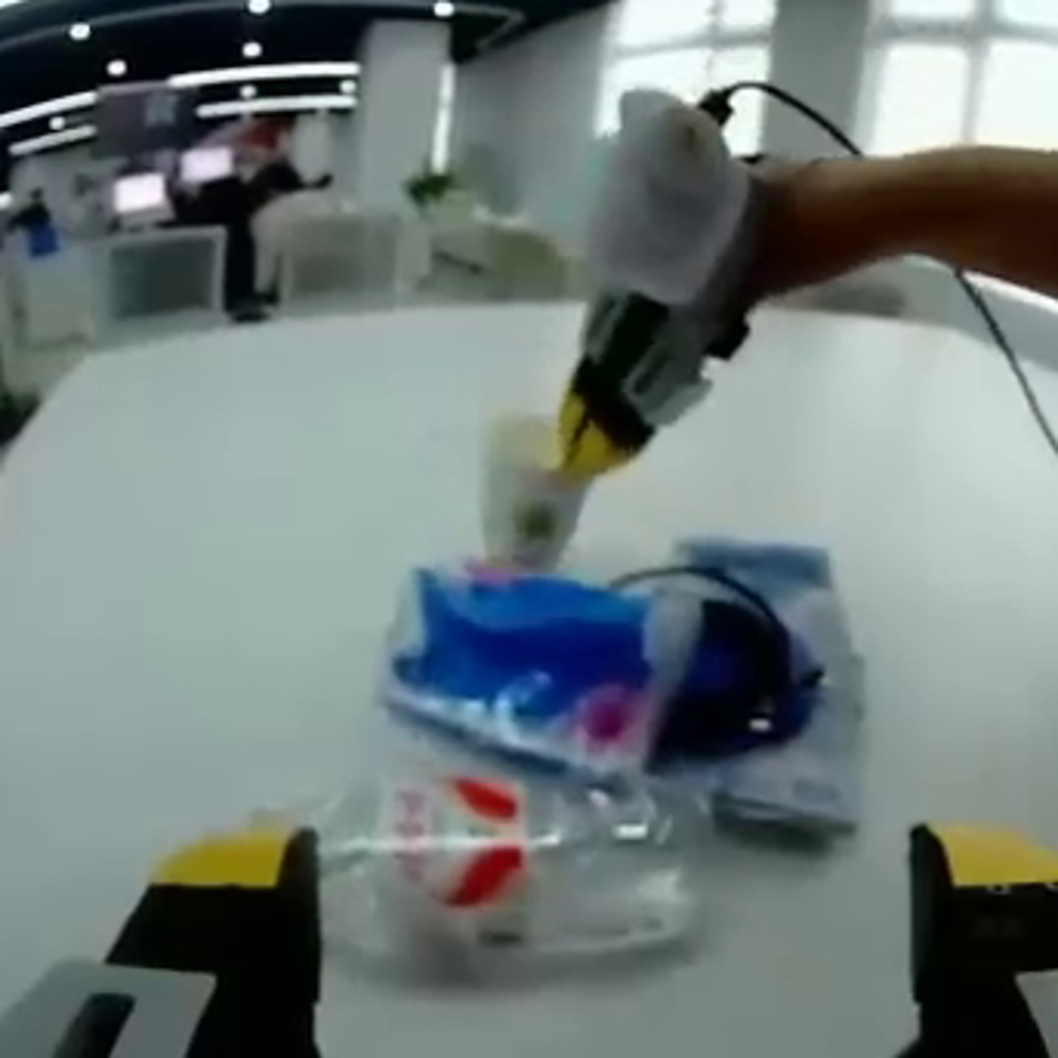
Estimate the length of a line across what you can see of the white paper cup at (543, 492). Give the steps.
Actual size ≈ 5.5 cm
Opposite edges: (486, 490), (585, 495)
Size in pixels = √((585 − 486)² + (495 − 490)²) = 99 px
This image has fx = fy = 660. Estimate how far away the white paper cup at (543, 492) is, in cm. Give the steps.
Distance from the camera = focal length × actual size / size in pixels = 660 × 5.5 / 99 = 36.7 cm
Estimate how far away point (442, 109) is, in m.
4.712
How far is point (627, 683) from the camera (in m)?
0.270
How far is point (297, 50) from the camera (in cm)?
413.7
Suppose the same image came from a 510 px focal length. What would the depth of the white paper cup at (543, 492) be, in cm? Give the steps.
Distance from the camera = focal length × actual size / size in pixels = 510 × 5.5 / 99 = 28.3 cm
